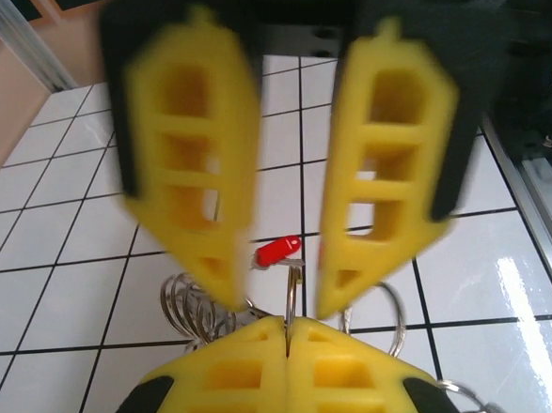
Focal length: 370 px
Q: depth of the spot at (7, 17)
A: about 67.3 centimetres
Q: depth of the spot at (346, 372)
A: about 7.2 centimetres
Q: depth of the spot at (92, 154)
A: about 56.3 centimetres
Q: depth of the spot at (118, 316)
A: about 37.6 centimetres
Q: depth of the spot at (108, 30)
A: about 6.7 centimetres
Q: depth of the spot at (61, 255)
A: about 45.0 centimetres
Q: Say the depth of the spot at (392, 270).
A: about 7.9 centimetres
